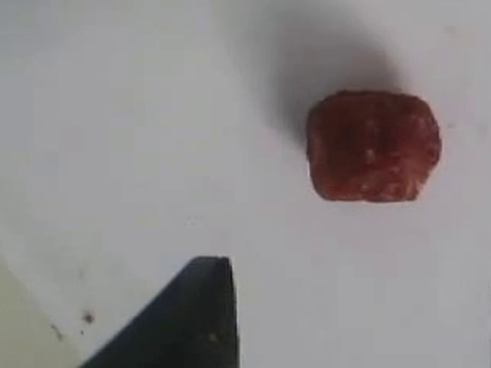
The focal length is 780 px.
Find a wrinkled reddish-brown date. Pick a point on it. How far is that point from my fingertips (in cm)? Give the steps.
Where the fingertips would meet: at (368, 314), depth ≈ 12.0 cm
Wrinkled reddish-brown date: at (373, 142), depth ≈ 15.6 cm
Forward = object depth − fingertip depth = 15.6 − 12.0 = 3.6 cm
Right of the fingertips ≈ 0.1 cm
Down from the fingertips ≈ -2.4 cm
Total distance = √(forward² + right² + down²) = √(3.6² + 0.1² + (-2.4)²) = 4.3 cm
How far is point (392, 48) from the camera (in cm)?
17.8
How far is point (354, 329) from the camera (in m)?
0.189
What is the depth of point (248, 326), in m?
0.191
